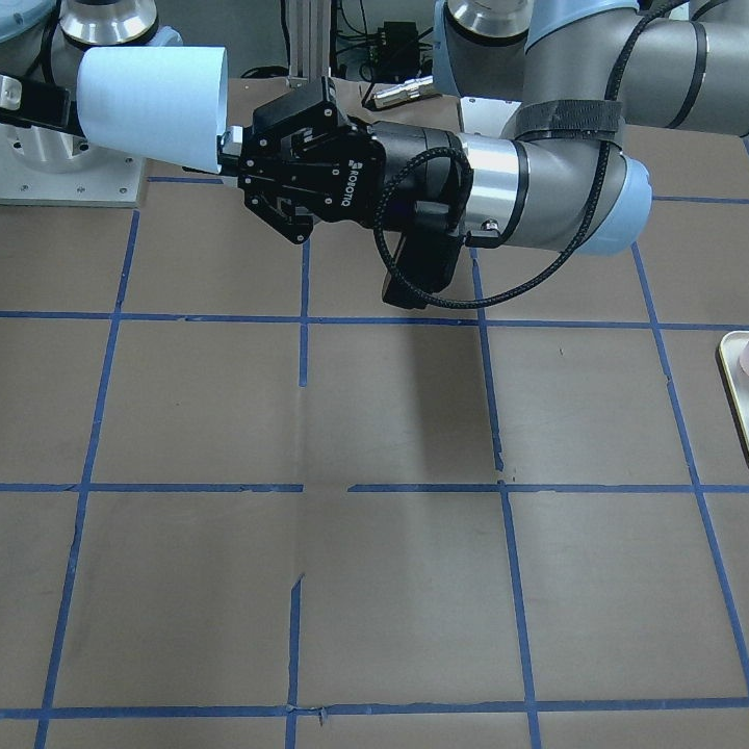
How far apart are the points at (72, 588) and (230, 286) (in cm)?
43.1
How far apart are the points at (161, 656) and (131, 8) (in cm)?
73.0
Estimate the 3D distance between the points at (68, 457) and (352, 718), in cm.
43.8
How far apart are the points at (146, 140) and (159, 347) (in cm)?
52.0
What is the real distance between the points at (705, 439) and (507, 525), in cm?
28.6
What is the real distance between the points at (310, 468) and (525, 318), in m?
0.364
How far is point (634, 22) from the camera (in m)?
0.512
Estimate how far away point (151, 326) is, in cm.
95.3
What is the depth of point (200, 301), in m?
0.979
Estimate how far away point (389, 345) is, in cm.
95.2
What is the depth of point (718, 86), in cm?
51.4
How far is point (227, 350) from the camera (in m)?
0.941
